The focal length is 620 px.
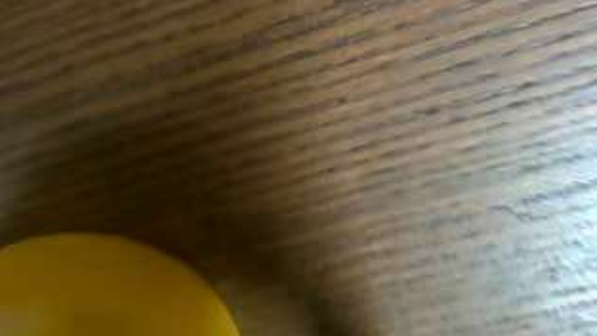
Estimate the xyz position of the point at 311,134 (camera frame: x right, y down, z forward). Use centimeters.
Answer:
(0.2, -0.5, 8.6)

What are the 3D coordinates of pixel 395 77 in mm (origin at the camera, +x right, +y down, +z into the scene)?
(13, -12, 84)

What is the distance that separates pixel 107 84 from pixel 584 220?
7.0 centimetres

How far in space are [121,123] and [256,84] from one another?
0.064 ft

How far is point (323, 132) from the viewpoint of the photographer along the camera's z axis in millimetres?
86

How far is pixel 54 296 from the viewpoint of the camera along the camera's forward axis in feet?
0.257

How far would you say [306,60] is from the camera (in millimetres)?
83

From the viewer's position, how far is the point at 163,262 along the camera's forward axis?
0.294 ft

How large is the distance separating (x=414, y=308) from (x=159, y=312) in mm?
39

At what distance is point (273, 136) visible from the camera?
0.086 meters

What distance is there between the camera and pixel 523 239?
93 mm

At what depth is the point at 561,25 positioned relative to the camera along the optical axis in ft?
0.272

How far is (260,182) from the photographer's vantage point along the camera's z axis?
8.9 centimetres

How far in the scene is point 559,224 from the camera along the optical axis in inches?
3.65

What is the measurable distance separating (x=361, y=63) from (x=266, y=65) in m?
0.013

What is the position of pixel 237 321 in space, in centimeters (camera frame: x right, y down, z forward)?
(-1.0, 2.4, 9.7)

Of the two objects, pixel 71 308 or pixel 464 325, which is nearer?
pixel 71 308

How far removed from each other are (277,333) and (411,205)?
29 millimetres

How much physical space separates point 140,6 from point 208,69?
0.012 metres
